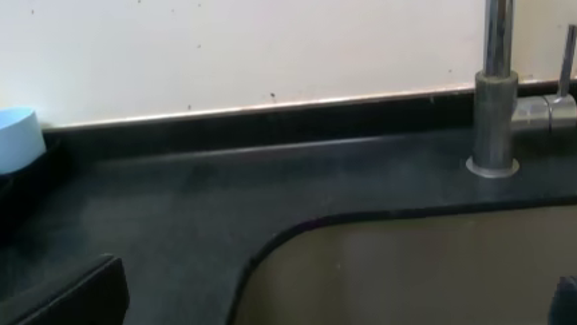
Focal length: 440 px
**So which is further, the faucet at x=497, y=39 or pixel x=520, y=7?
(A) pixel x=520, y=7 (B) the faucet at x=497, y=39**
A

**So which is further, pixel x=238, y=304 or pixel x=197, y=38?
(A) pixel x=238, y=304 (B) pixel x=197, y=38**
B

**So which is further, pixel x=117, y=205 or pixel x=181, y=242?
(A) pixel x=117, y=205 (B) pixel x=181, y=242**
A

